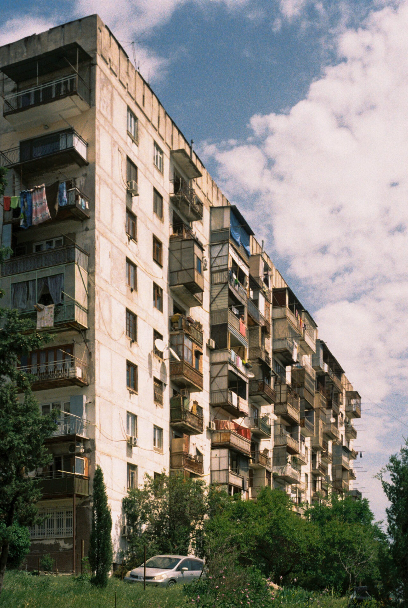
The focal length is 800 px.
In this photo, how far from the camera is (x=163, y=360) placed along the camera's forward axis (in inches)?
1700

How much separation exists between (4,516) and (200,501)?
688 inches

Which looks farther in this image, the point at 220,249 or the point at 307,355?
the point at 307,355

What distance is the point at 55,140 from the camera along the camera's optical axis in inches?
1522

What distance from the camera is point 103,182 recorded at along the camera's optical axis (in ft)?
127

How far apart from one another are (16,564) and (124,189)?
19.9 meters

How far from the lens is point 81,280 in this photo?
36062 mm

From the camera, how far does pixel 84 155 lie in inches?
1508

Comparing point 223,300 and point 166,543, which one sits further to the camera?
point 223,300

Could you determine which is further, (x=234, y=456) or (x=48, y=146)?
(x=234, y=456)

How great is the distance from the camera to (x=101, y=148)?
3916 centimetres

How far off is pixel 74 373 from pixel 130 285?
7.22 m

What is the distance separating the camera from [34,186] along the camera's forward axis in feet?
129

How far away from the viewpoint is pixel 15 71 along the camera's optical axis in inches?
1599

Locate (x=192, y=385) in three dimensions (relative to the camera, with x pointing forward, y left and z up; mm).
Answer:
(45156, 638, -4592)

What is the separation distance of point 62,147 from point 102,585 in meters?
20.3

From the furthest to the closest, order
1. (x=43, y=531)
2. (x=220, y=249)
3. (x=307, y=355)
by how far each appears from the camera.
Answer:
(x=307, y=355)
(x=220, y=249)
(x=43, y=531)

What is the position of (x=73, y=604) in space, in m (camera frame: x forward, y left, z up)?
(23.25, 3.80, -8.74)

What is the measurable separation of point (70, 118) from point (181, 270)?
422 inches

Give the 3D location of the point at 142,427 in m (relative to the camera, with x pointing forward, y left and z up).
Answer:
(39.81, 3.03, -6.12)

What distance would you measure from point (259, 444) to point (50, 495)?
2775 centimetres

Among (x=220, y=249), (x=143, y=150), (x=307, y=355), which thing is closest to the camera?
(x=143, y=150)

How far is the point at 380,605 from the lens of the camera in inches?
919
